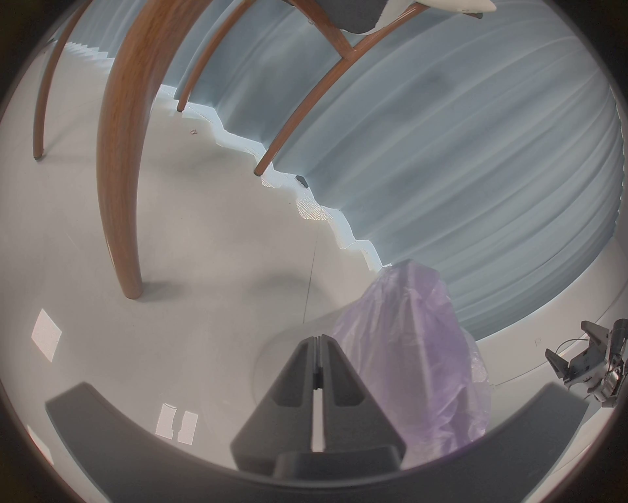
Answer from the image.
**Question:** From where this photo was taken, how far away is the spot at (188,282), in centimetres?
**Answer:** 21.8 cm

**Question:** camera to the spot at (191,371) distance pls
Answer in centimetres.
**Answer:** 16.3 cm

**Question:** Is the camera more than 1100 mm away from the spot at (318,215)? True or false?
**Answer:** false

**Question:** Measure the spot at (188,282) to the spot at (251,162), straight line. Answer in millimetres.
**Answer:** 416 mm

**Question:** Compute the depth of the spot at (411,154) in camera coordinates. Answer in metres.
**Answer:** 0.426 m

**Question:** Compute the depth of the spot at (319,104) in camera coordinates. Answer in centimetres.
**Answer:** 35.2 cm

